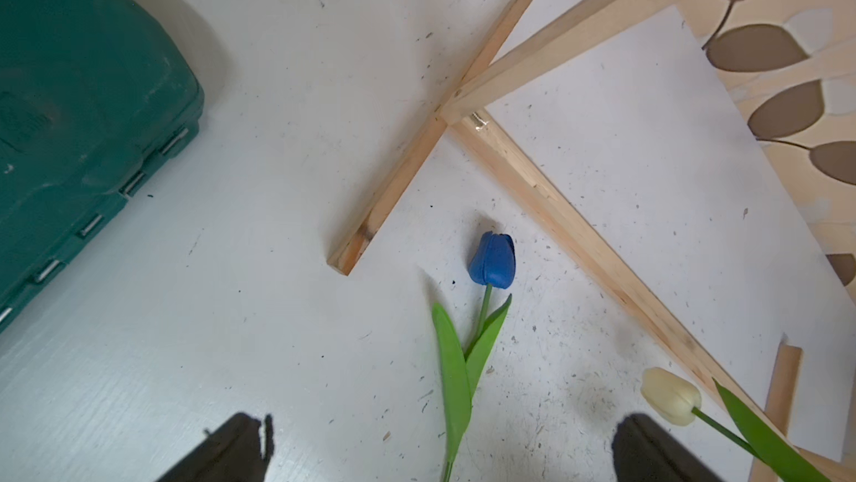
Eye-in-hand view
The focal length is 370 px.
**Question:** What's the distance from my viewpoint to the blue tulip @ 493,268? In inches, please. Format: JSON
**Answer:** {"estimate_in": 11.0}

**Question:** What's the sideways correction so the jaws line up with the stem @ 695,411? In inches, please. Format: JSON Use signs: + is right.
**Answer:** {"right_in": 9.4}

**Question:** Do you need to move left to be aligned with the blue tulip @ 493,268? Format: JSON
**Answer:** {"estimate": false}

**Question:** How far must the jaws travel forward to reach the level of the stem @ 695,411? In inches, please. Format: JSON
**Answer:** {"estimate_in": 6.9}

